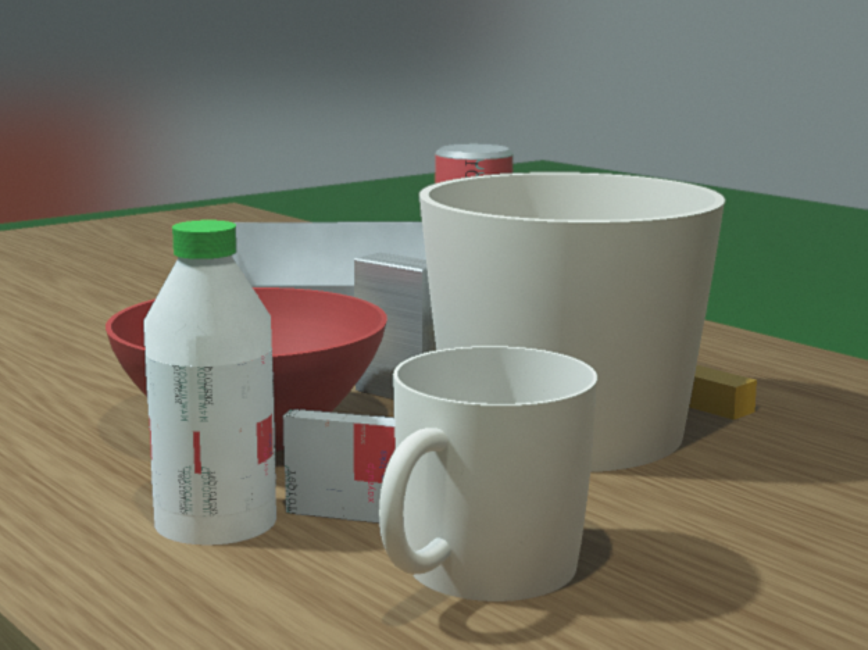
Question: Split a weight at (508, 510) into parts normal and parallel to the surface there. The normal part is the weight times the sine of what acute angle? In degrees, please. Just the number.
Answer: 4

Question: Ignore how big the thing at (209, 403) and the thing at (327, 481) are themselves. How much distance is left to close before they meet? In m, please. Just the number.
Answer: 0.005

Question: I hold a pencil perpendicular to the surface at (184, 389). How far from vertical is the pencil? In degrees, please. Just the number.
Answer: 90

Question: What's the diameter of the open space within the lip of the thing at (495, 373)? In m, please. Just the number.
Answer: 0.088

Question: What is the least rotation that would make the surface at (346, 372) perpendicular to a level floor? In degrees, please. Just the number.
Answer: 27

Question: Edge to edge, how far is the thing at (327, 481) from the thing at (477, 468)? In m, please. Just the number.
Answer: 0.010

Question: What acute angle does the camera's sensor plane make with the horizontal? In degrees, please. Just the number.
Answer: 75

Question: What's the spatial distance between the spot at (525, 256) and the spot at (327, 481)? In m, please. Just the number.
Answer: 0.156

